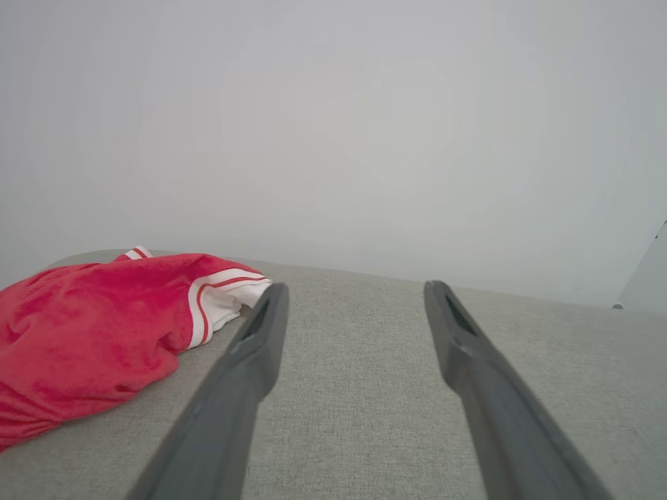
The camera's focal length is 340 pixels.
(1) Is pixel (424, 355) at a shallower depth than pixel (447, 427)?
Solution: No.
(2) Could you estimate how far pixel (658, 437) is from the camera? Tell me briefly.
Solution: Maybe 24.0cm.
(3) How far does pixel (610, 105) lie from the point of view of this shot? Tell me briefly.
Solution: Depth: 50.0cm.
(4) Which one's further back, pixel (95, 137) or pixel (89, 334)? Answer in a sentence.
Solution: It would be pixel (95, 137).
